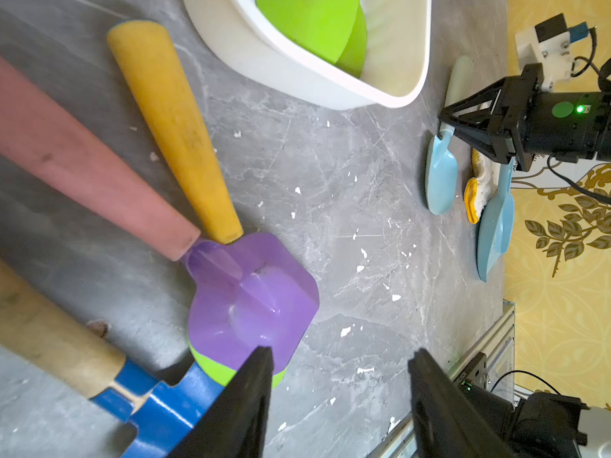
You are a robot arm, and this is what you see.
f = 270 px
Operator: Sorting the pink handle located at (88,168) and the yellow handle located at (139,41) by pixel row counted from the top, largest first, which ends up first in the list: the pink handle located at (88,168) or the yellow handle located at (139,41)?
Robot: The pink handle.
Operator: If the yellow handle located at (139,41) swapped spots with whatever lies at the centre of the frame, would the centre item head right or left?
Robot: Left.
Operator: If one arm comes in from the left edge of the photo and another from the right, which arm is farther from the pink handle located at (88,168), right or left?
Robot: Right.
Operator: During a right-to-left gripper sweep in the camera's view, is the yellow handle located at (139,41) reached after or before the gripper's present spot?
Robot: After.
